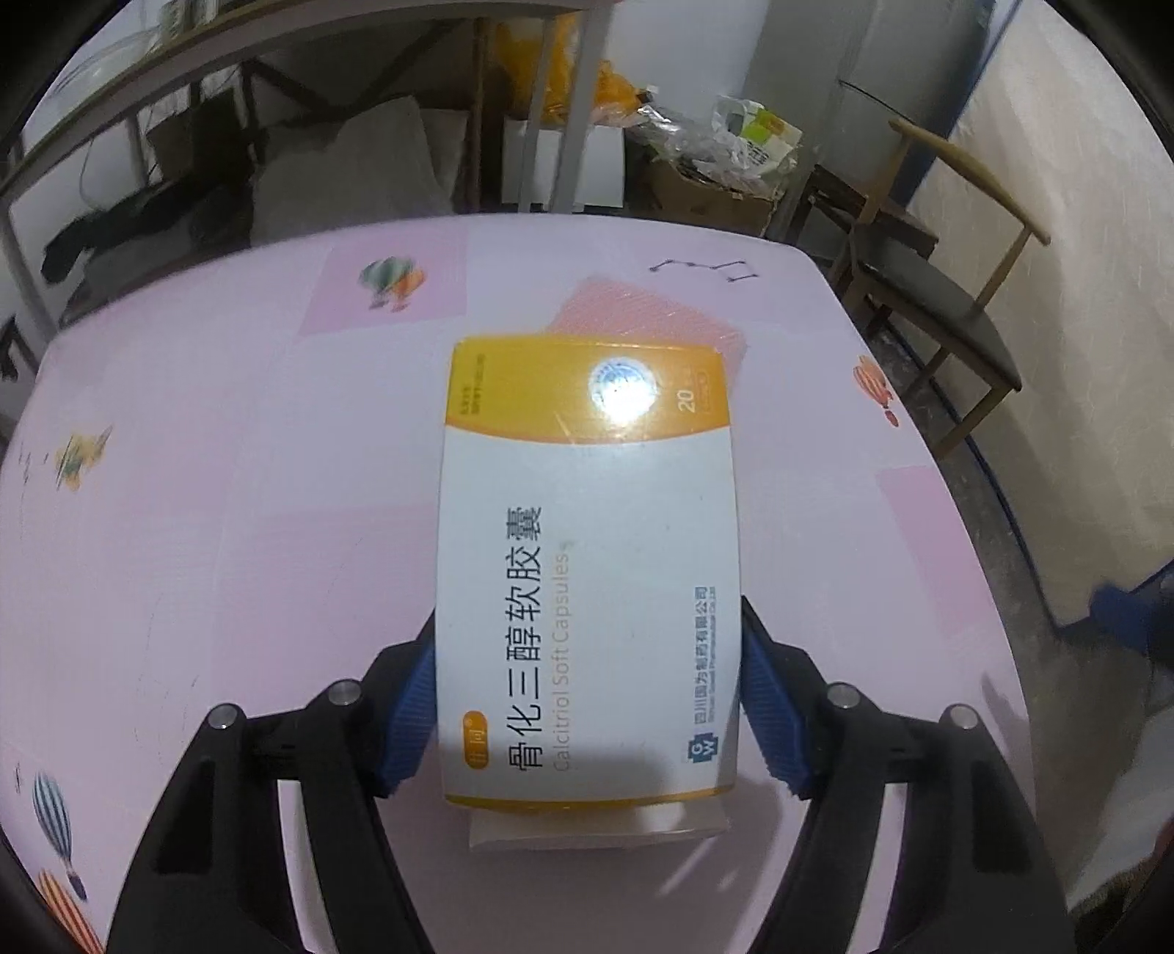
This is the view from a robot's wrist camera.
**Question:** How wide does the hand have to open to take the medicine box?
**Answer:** It measures about 69 mm.

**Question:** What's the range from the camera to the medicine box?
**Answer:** Roughly 97 mm.

